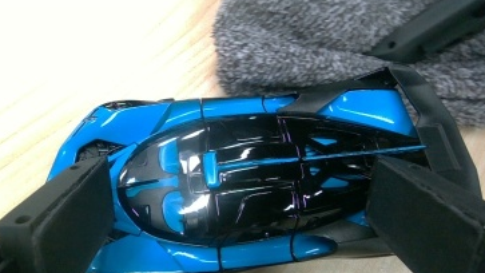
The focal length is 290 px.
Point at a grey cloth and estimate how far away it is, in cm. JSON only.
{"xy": [294, 35], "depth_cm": 12.5}
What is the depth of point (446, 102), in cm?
13.9
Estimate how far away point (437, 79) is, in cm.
13.1
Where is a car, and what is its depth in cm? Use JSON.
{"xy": [241, 174], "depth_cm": 9.3}
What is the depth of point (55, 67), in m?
0.144
